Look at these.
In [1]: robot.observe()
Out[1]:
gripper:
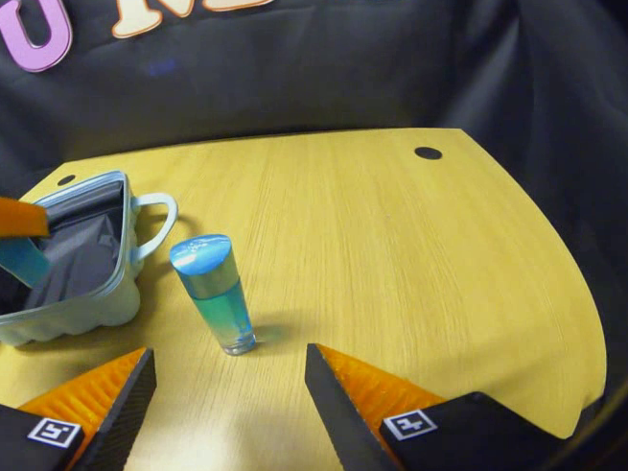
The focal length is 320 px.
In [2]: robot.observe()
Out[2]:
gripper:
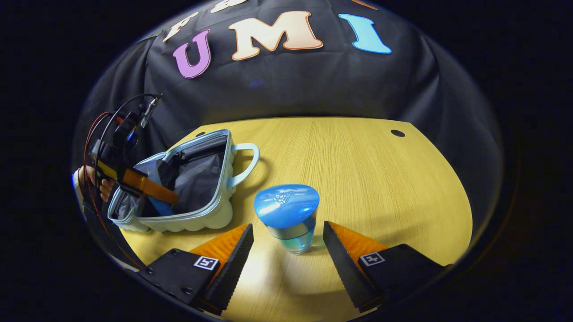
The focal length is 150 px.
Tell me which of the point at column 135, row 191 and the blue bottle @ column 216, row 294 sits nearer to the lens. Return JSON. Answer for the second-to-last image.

{"estimate": "blue bottle @ column 216, row 294"}

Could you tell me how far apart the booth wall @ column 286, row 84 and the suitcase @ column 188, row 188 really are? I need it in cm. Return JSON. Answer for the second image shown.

{"estimate_cm": 54}

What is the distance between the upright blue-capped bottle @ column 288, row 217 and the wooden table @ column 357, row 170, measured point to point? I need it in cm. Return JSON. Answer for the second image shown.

{"estimate_cm": 26}

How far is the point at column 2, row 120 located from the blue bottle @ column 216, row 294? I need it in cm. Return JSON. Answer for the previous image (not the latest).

{"estimate_cm": 104}

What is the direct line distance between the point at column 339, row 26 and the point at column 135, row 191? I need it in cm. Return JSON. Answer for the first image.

{"estimate_cm": 58}

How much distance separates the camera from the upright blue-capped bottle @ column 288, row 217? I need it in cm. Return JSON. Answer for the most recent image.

{"estimate_cm": 7}

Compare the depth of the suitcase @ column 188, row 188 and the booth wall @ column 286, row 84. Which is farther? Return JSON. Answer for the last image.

{"estimate": "booth wall"}

